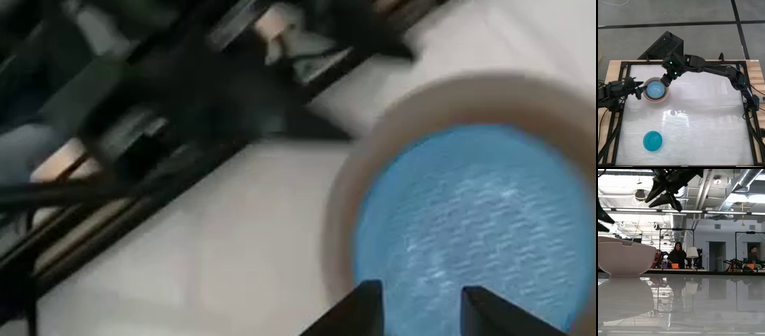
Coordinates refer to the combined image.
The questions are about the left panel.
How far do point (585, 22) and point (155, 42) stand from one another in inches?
12.10

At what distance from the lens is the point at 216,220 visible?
0.507 m

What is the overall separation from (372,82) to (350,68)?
0.095 feet

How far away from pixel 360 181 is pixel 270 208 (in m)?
0.203

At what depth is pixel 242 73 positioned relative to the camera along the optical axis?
0.225 m

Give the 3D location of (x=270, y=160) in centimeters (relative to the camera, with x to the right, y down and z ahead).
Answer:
(-2.4, -0.6, 49.7)

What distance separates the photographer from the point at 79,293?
0.583 metres

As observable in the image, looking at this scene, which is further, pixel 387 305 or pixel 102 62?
pixel 387 305

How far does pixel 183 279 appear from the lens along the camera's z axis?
50.1 centimetres

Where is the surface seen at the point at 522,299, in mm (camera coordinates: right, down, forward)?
(105, 62, 225)

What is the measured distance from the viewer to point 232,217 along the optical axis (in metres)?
0.496

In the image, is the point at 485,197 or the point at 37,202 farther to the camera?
the point at 37,202

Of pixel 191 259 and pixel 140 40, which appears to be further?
pixel 191 259

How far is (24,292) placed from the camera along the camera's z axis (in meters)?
0.585

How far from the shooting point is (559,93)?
0.239 m

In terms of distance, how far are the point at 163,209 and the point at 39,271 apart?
16.2cm

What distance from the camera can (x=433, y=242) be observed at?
0.852 ft
